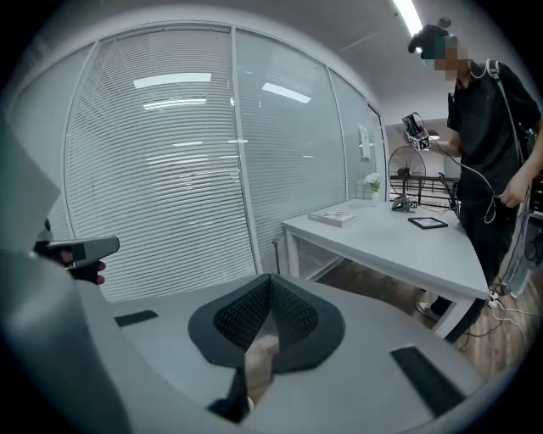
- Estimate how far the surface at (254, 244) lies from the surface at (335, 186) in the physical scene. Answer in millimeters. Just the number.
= 862
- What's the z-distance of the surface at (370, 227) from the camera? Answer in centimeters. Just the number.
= 51.9
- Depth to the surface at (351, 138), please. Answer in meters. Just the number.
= 1.150
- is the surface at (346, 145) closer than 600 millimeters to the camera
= No.
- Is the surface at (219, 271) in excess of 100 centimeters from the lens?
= No.
